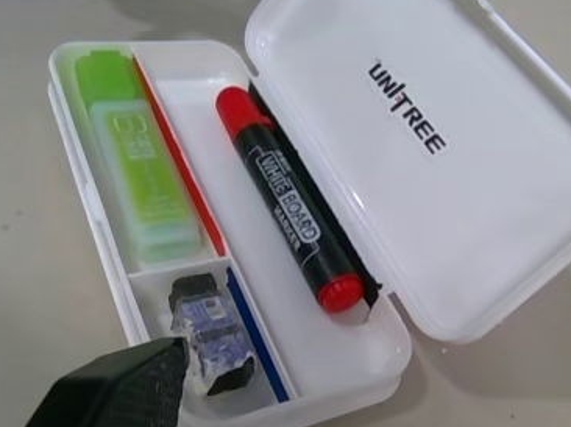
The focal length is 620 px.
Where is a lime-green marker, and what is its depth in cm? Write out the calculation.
Position in the image: (155, 204)
Endpoints: (106, 165), (164, 146)
Apparent size = √((164 - 106)² + (165 - 146)²) = 61 px
Actual size ≈ 2.3 cm
Distance = focal length × actual size / apparent size = 620 × 2.3 / 61 = 23.4 cm
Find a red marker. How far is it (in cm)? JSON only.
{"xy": [334, 282], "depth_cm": 21.7}
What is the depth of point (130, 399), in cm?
7.9
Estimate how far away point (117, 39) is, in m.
0.31
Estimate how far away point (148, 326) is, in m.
0.21
